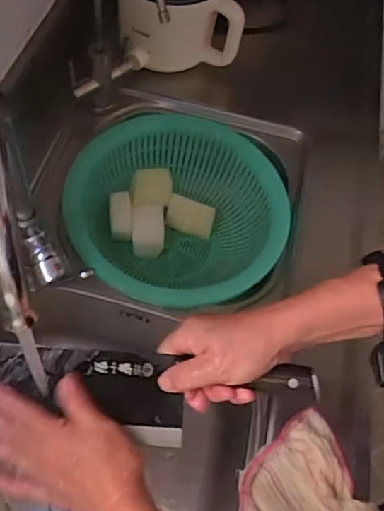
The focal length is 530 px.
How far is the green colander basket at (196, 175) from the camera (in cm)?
80.0
